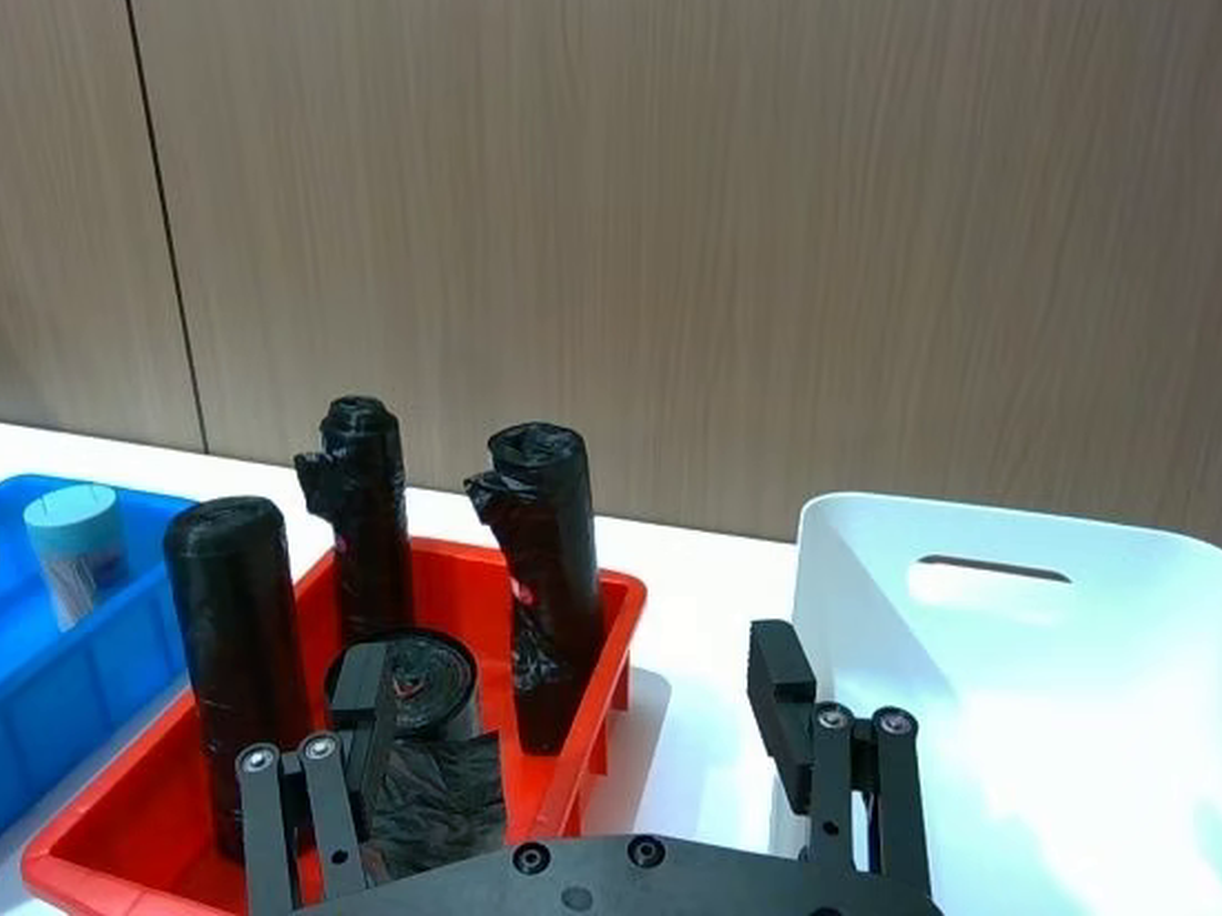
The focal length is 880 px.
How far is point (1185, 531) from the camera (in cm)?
54.6
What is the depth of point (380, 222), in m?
0.633
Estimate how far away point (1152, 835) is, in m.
0.390
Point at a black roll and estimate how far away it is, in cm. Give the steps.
Location: (227, 551)
Endpoints: (190, 684), (302, 667)
Size in pixels = sqrt((302 - 190)**2 + (684 - 667)**2) = 113 px
Real size ~ 4.3 cm
Distance from the camera = focal length * real size / size in pixels = 880 * 4.3 / 113 = 33.5 cm
